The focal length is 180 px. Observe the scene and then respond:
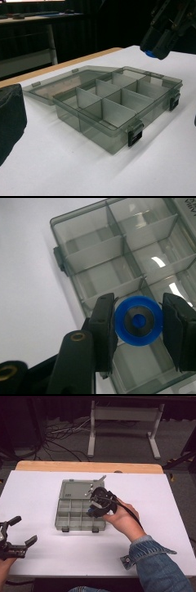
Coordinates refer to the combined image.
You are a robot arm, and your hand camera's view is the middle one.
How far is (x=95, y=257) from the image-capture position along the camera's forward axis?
0.20 m

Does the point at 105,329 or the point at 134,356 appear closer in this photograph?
the point at 105,329

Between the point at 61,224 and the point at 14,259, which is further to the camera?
the point at 14,259

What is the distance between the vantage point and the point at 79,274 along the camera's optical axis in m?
0.22

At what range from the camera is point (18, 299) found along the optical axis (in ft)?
0.73

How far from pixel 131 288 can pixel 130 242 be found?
5.3 cm

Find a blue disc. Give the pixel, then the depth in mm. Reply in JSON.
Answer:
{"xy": [138, 320], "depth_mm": 90}

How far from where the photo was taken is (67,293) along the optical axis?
21.7 cm

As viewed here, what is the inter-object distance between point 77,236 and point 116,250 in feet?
0.20

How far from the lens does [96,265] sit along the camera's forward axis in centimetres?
22.0

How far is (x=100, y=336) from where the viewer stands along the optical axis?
0.210 feet

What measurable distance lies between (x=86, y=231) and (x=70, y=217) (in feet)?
0.12

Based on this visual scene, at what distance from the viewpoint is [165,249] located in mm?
213

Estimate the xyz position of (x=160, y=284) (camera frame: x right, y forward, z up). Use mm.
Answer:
(74, 202, 13)

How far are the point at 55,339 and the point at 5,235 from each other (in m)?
0.15

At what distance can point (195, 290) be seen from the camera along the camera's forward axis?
7.67 inches

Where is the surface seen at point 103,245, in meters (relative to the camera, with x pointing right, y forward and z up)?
(0.007, 0.185, 0.052)

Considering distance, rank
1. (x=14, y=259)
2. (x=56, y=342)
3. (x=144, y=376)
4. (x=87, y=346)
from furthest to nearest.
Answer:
(x=14, y=259) > (x=56, y=342) > (x=144, y=376) > (x=87, y=346)
